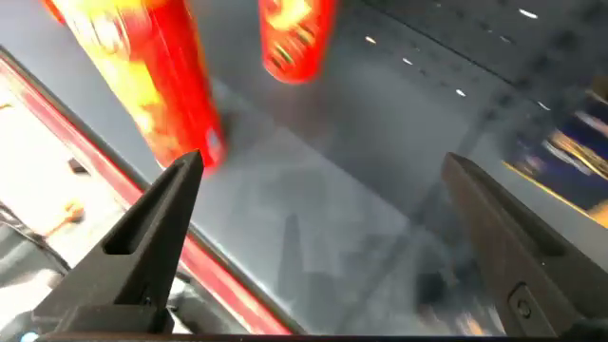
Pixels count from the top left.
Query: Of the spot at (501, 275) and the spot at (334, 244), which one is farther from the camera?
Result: spot at (334, 244)
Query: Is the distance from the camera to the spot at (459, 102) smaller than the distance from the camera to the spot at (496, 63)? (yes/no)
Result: no
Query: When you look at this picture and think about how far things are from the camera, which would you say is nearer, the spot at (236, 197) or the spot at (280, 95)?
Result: spot at (236, 197)
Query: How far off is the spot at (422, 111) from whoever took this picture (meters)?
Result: 0.369
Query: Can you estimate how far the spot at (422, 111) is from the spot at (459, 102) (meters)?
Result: 0.041
